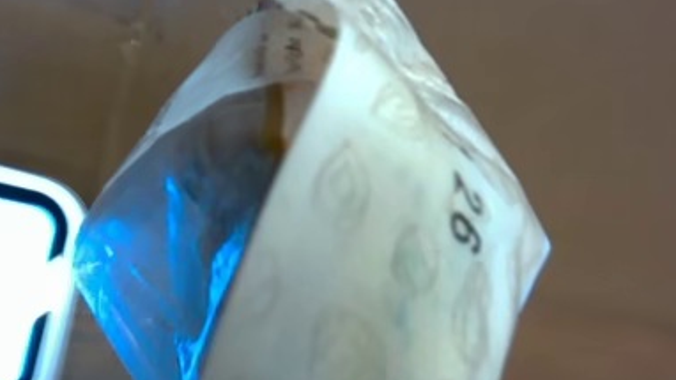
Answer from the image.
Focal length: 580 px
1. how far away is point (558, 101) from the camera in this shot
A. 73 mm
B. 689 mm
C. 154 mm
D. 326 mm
D
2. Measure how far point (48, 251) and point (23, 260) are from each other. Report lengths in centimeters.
1.0 cm
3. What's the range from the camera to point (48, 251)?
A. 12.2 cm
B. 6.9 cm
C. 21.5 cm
C
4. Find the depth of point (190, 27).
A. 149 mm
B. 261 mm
B
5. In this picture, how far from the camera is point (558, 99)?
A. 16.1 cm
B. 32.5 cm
B
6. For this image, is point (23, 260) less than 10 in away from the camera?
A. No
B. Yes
B
